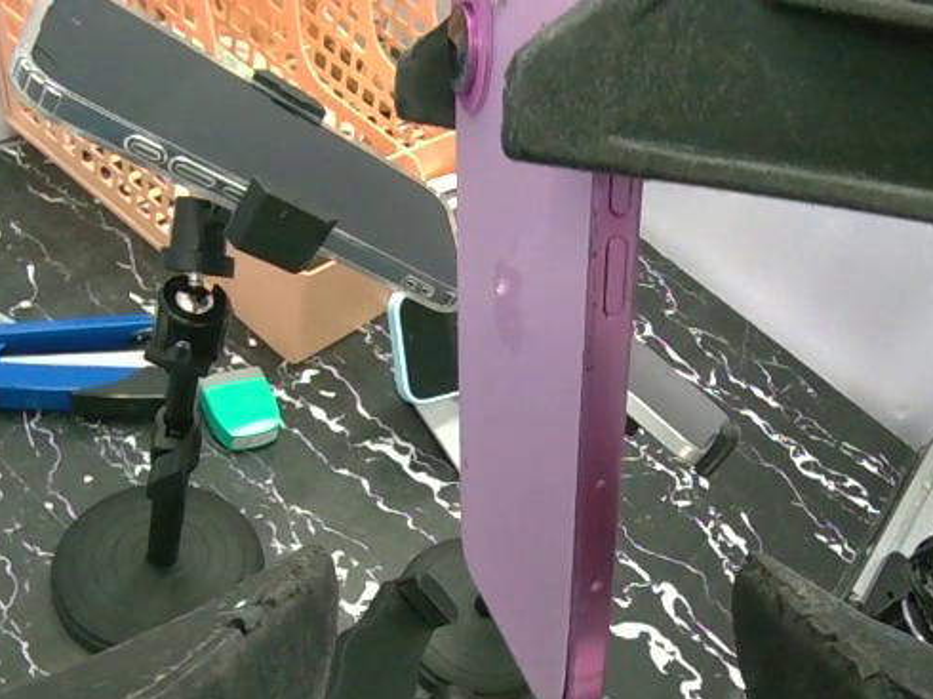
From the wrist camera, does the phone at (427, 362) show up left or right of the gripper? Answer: left
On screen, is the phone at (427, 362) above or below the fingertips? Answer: above
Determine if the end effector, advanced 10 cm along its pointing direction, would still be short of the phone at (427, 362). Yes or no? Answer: yes
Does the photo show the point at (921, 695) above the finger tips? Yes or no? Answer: no
